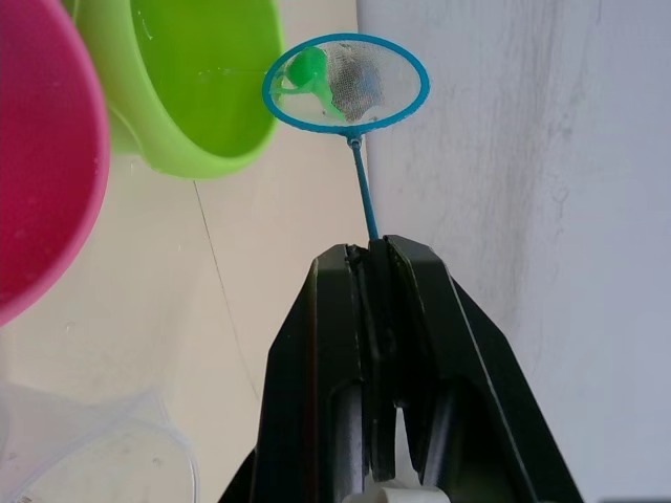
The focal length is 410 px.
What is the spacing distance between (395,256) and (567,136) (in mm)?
620

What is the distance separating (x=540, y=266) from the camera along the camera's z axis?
0.665m

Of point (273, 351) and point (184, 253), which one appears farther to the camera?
point (184, 253)

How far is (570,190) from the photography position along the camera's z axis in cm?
60.6

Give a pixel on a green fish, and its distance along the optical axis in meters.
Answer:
(303, 73), 0.176 meters

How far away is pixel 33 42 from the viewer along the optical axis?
128mm

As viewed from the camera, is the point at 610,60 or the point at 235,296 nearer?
the point at 235,296

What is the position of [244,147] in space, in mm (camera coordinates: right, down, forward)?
(-48, -53, 215)

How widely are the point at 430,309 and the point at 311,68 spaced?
141 mm

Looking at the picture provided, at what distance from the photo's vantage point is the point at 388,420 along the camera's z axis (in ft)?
0.221

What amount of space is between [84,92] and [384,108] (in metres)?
0.112

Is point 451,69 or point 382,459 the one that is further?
point 451,69

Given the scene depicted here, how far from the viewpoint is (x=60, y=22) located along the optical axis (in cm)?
12.3

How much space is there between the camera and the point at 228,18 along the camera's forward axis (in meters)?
0.227

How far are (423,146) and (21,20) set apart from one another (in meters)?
0.573

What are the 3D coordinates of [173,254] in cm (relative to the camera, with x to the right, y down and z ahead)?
(-11.2, 0.4, 28.3)

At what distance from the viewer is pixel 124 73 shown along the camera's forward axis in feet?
0.499

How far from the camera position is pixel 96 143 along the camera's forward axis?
13.5cm
